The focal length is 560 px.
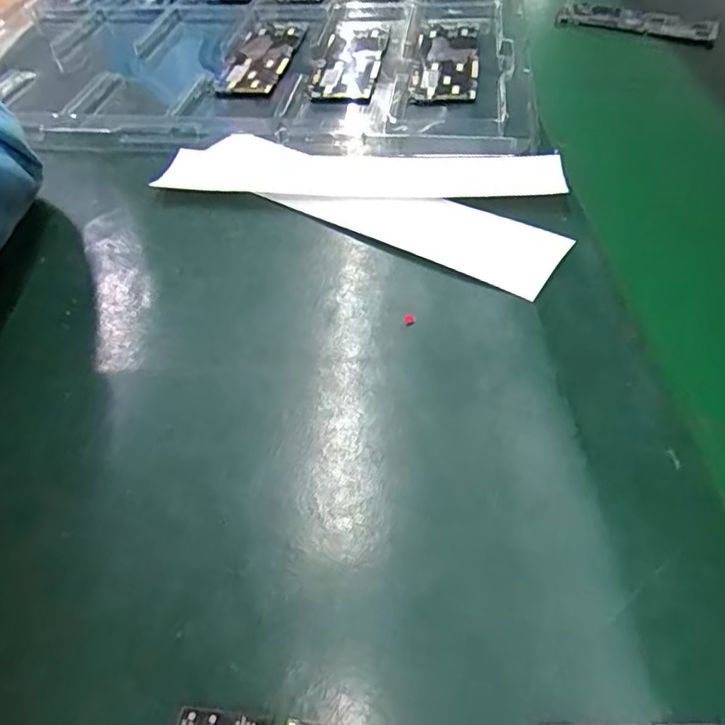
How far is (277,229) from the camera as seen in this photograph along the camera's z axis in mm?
286

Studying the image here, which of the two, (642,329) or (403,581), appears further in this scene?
(642,329)

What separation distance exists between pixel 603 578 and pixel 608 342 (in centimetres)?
9.4

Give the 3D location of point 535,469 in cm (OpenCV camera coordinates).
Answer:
(5.9, 3.6, 19.0)

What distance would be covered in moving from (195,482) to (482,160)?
0.758 ft

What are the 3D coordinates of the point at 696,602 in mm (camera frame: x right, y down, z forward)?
(95, 68, 158)

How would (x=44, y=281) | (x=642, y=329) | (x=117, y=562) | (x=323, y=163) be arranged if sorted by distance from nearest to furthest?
(x=117, y=562), (x=642, y=329), (x=44, y=281), (x=323, y=163)

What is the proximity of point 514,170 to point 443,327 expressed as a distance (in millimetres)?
132

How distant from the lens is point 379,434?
8.19 inches

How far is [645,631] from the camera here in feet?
0.512

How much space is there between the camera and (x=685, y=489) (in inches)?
7.01

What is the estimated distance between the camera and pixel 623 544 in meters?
0.171

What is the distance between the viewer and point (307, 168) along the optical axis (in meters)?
0.332

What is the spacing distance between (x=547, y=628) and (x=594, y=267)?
154mm

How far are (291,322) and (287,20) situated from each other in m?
0.340

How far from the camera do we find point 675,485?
179mm

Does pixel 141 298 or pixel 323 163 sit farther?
pixel 323 163

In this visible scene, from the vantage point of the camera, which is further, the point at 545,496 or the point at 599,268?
the point at 599,268

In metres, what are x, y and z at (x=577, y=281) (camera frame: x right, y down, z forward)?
(0.095, -0.036, 0.241)

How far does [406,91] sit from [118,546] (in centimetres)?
31.4

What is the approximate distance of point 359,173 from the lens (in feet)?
1.098

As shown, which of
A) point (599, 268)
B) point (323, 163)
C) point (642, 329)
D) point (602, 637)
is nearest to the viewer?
point (602, 637)

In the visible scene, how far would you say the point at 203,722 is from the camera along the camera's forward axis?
0.148 m
